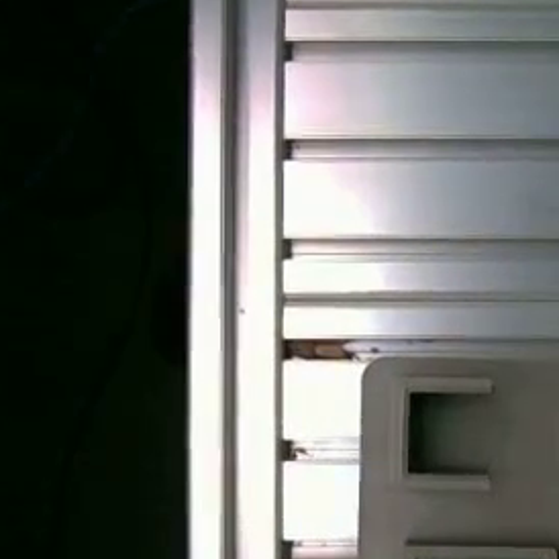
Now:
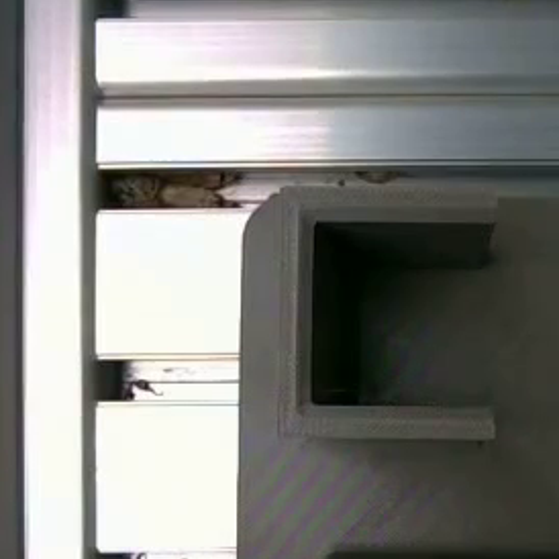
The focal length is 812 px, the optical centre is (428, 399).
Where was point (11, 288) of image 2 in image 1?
[236, 402]
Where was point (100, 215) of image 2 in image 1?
[285, 363]
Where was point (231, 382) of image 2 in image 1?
[351, 450]
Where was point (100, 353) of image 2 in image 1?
[285, 436]
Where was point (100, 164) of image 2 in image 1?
[285, 336]
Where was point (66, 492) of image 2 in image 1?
[266, 509]
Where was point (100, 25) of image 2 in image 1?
[285, 263]
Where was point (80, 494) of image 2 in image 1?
[274, 510]
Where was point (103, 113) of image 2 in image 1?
[286, 309]
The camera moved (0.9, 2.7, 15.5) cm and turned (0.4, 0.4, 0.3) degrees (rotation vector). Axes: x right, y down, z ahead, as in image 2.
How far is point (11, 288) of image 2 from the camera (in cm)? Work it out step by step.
Same point in image 1: (236, 402)
Lens distortion: small
Without the rotation = (236, 402) rotated by (-0.4, -0.4, -0.3) degrees = (230, 409)
Shift in x = 230 - 11 = 219 px
Pixels from centre = 230 - 428 = -198 px
Depth = (focal length * move right - pixels from centre * move ahead) / shift = (812 * 0.9 - (-198) * 15.5) / 219 = (730.8 - (-3069)) / 219 = 3799.8 / 219 = 17.4 cm
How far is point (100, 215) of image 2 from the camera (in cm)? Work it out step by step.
Same point in image 1: (285, 363)
Lens distortion: small
Without the rotation = (285, 363) rotated by (-0.4, -0.4, -0.3) degrees = (279, 369)
Shift in x = 279 - 100 = 179 px
Pixels from centre = 279 - 428 = -149 px
Depth = (focal length * move right - pixels from centre * move ahead) / shift = (812 * 0.9 - (-149) * 15.5) / 179 = (730.8 - (-2309.5)) / 179 = 3040.3 / 179 = 17.0 cm
